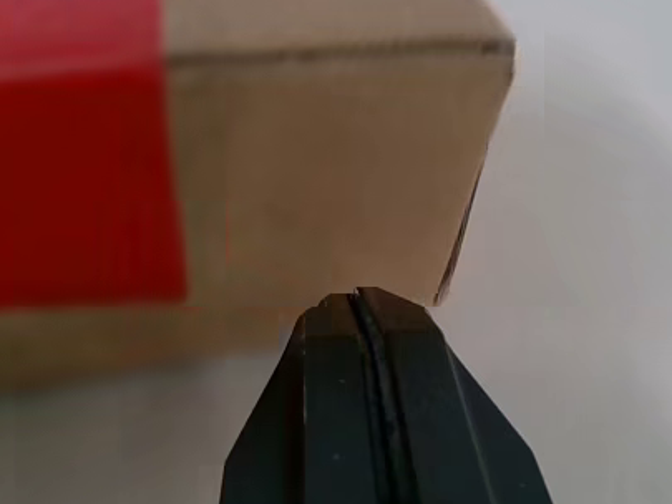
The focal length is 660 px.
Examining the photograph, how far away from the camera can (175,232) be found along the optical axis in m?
0.088

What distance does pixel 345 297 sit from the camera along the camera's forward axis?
0.080 meters

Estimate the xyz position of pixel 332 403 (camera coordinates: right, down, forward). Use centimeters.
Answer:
(0.0, 1.5, 6.4)

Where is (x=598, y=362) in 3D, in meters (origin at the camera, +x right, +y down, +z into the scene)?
(0.050, 0.021, 0.125)

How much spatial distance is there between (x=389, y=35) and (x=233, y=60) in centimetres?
1.8

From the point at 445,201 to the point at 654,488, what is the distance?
0.062 metres

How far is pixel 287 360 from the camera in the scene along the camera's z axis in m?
0.073

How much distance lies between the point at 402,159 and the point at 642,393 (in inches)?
2.75

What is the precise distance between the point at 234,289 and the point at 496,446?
0.161 feet

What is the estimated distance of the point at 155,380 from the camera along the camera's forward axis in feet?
0.324

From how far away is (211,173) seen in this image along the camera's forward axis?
8.2 centimetres

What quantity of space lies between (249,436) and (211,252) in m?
0.035

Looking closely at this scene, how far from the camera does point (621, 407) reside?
0.120m

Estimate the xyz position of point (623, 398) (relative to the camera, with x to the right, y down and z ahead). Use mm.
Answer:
(53, 27, 121)

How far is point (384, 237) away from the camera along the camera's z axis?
0.101 m

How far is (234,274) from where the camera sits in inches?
3.82

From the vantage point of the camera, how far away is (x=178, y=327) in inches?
3.89

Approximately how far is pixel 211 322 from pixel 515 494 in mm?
55
